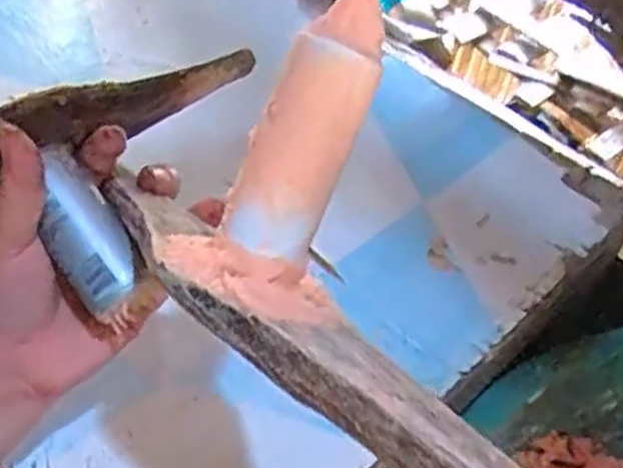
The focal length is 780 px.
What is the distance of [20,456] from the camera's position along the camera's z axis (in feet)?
1.352

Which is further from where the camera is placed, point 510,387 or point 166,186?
point 510,387

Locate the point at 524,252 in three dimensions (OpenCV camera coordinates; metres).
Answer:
(0.148, 0.012, 0.545)

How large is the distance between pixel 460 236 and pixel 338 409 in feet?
1.161

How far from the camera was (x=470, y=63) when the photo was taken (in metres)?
0.939

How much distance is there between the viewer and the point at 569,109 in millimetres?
923

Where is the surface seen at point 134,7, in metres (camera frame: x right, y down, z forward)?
(-0.167, -0.213, 0.732)

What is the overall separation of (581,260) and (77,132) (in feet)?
1.164

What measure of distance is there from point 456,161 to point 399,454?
43.6 cm

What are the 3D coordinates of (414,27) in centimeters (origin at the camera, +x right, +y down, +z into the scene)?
(12.9, -26.0, 98.3)

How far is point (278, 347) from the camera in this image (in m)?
0.232

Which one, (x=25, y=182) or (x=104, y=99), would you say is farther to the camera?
(x=104, y=99)

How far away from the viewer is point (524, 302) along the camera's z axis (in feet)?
1.670

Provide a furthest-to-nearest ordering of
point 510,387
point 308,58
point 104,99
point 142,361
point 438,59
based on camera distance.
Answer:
point 438,59, point 510,387, point 142,361, point 104,99, point 308,58

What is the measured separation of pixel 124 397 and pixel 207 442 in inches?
2.29

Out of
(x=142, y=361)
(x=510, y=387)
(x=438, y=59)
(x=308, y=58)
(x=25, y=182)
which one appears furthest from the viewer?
(x=438, y=59)

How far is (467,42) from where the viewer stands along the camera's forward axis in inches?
37.70

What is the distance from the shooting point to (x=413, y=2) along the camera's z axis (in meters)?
1.000

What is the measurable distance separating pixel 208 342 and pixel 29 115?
0.198 m

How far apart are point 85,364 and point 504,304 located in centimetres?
27.2

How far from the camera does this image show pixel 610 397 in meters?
0.593

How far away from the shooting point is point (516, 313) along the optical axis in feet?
1.649

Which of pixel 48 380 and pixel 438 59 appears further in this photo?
pixel 438 59
